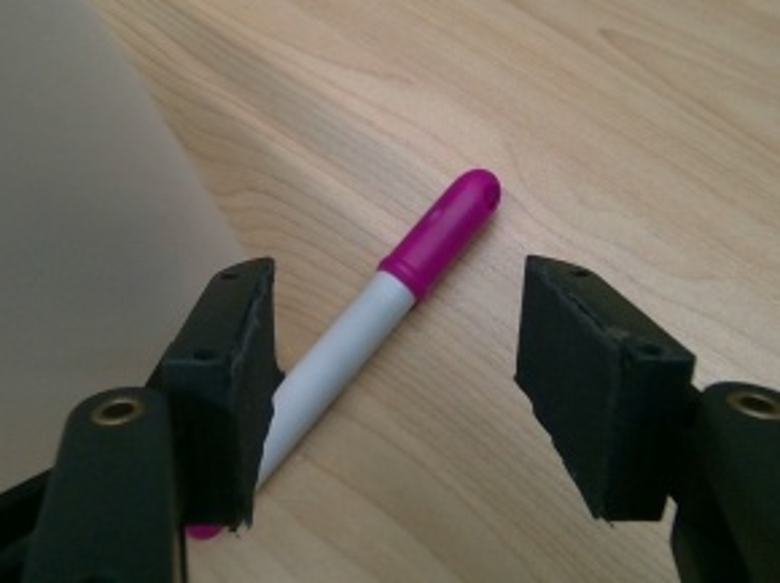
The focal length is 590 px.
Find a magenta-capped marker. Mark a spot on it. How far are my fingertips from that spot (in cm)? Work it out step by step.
Where the fingertips would meet: pixel (395, 294), depth ~ 11.2 cm
Magenta-capped marker: pixel (461, 210), depth ~ 17.7 cm
Ahead = object depth - fingertip depth = 17.7 - 11.2 = 6.5 cm
Right of the fingertips ~ 2.5 cm
Down from the fingertips ~ -2.2 cm
Total distance = sqrt(ahead**2 + right**2 + down**2) = sqrt(6.5**2 + 2.5**2 + (-2.2)**2) = 7.3 cm
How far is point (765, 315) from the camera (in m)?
0.166
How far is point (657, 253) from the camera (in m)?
0.178
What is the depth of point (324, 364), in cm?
16.4
